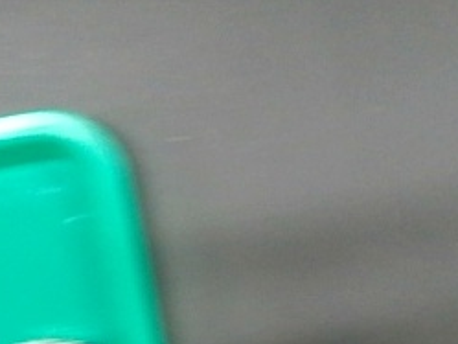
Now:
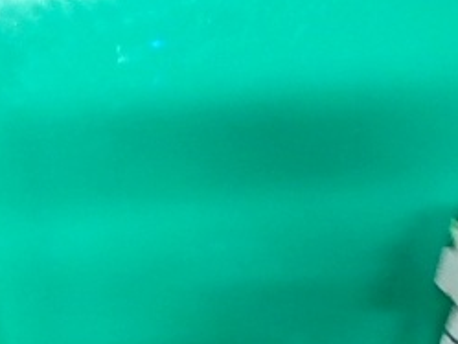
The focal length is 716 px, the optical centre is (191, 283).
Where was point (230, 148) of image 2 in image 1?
out of view
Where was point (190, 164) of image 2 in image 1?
out of view
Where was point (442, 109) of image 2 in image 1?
out of view
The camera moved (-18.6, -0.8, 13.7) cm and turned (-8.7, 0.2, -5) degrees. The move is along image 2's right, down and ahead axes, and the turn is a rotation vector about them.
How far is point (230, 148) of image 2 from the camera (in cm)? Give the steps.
Match in image 1: out of view, so can't triangulate
Estimated depth: about 23.9 cm
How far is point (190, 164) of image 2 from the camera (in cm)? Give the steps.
Match in image 1: out of view, so can't triangulate
Estimated depth: about 24.1 cm
